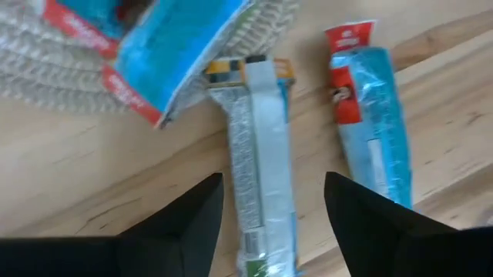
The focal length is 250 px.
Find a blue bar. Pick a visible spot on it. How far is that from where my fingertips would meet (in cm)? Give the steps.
Where the fingertips would meet: pixel (273, 181), depth ≈ 10.9 cm
Blue bar: pixel (373, 122), depth ≈ 12.2 cm
Ahead = object depth - fingertip depth = 12.2 - 10.9 = 1.3 cm
Right of the fingertips ≈ 5.0 cm
Down from the fingertips ≈ -2.7 cm
Straight-line distance = √(ahead² + right² + down²) = √(1.3² + 5.0² + (-2.7)²) = 5.8 cm
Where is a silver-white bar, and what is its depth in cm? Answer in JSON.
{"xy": [260, 166], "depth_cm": 11.5}
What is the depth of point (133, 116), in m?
0.121
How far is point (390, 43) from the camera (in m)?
0.141
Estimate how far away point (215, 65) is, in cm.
11.4
